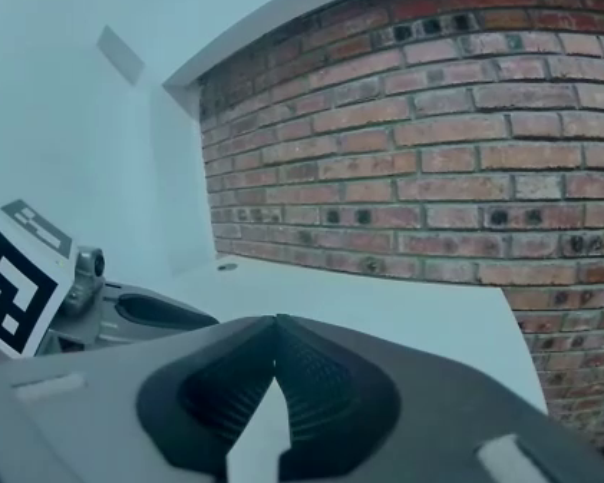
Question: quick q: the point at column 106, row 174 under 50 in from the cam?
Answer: yes

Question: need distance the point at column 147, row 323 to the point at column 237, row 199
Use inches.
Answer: 24.0 in

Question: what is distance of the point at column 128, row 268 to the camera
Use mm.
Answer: 644 mm

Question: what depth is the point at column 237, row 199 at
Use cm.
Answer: 69.5 cm

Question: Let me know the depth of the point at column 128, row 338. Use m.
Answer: 0.105 m

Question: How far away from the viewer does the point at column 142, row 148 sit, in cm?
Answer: 58.4 cm

